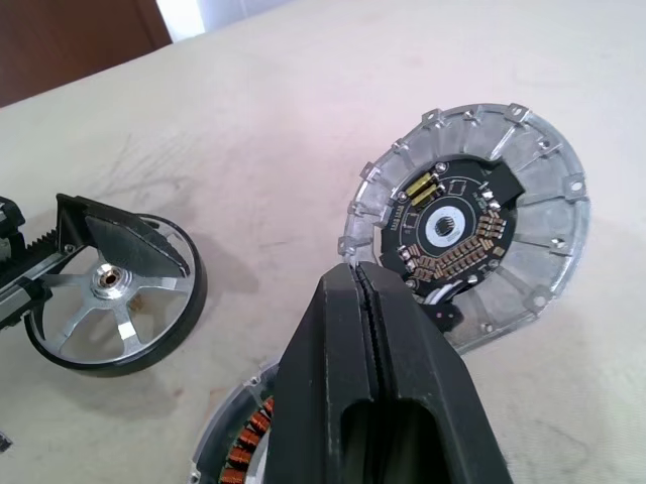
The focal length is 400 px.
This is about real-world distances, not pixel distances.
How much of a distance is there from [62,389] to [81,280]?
0.049 metres

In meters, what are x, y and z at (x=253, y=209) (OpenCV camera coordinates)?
(-0.038, -0.019, 0.231)

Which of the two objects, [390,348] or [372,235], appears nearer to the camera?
[390,348]

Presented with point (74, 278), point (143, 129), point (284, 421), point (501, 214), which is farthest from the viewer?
point (143, 129)

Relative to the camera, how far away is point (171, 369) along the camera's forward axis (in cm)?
17.7

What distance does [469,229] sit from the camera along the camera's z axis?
124 mm

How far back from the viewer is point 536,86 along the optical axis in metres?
0.246

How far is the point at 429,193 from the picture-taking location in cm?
13.6

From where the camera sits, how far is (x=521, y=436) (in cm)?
12.8

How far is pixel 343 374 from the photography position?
6.1 centimetres

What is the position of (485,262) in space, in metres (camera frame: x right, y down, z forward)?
(0.050, 0.006, 0.119)

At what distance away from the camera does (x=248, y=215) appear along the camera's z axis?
0.229 meters

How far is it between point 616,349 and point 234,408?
0.136 metres

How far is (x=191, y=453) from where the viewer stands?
0.487 ft

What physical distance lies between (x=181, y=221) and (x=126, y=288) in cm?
6.4

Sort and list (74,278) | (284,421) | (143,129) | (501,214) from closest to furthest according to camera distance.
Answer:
(284,421) < (501,214) < (74,278) < (143,129)

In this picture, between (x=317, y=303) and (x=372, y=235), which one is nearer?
(x=317, y=303)

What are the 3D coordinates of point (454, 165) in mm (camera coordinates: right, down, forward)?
(45, -26, 132)

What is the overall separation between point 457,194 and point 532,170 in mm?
23

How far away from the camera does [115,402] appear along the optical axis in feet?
0.556

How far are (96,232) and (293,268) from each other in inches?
3.59

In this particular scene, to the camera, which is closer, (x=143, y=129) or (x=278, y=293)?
(x=278, y=293)

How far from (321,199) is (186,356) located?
107 mm
